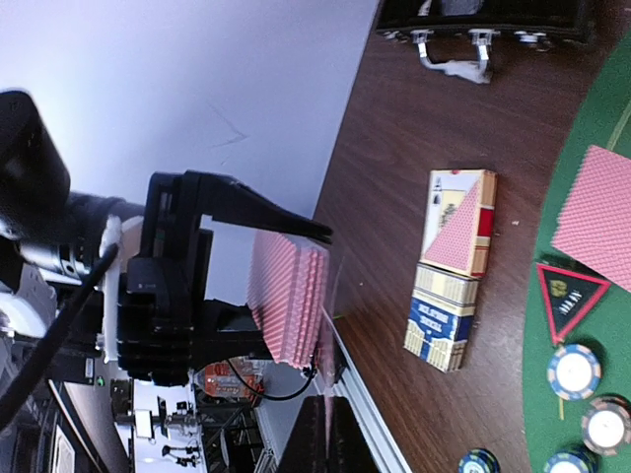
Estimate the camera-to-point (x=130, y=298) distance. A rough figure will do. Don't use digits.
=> nine centimetres
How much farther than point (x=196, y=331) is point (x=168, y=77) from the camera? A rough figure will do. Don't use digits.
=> twenty-eight centimetres
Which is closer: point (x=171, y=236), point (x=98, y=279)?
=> point (x=98, y=279)
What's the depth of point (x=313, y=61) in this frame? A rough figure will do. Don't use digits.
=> fifty-one centimetres
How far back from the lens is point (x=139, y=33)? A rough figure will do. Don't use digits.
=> forty-one centimetres
